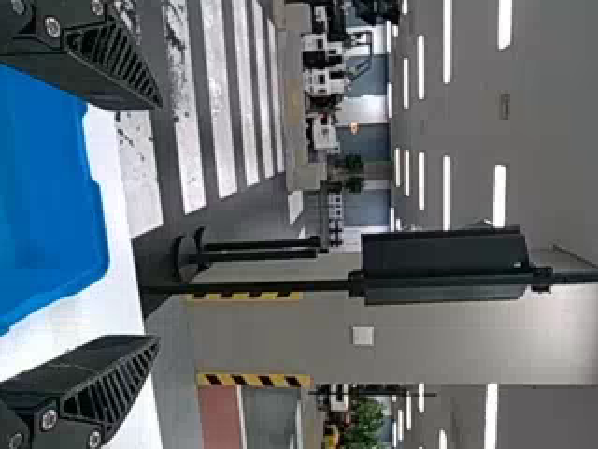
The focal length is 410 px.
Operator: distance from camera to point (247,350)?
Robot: 2722 millimeters or so.
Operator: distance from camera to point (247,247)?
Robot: 2887 millimeters or so.
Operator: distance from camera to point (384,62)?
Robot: 11637 millimeters or so.
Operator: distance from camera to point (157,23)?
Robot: 2407 millimeters or so.
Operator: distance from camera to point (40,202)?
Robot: 489 millimeters or so.
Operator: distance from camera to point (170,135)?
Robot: 2591 millimeters or so.
